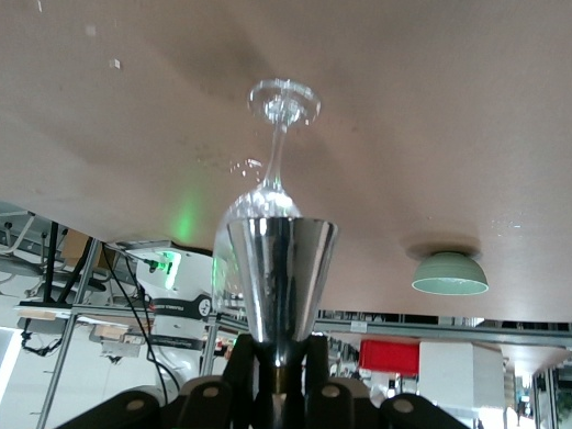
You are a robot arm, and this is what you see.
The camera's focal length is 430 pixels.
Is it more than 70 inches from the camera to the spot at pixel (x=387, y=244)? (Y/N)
N
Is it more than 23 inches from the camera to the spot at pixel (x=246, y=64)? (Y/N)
N
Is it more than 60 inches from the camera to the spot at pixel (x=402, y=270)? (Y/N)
N
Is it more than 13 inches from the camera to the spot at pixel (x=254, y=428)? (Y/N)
N
